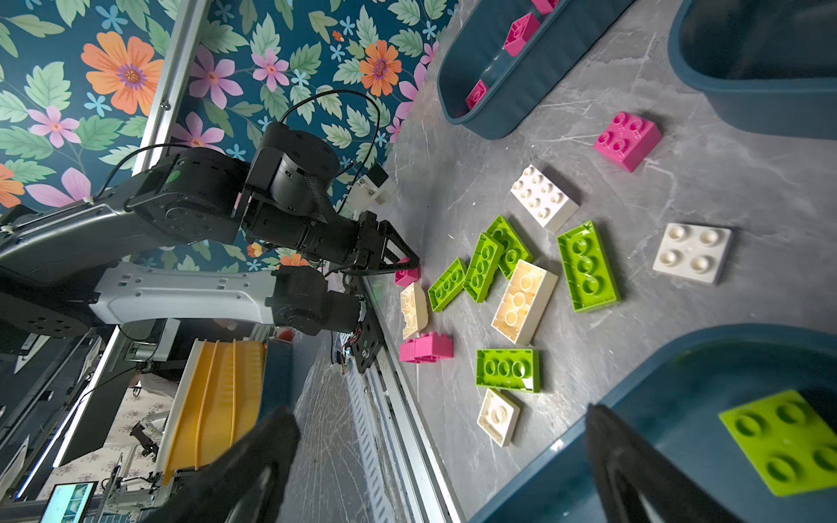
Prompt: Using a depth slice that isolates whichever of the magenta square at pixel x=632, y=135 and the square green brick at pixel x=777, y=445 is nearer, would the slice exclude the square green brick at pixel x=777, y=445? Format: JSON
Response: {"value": "no"}

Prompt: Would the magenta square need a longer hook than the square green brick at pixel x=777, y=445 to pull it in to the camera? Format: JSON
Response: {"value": "yes"}

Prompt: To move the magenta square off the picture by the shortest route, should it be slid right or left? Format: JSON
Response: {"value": "right"}

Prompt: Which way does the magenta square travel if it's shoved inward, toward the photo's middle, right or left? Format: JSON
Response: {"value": "left"}

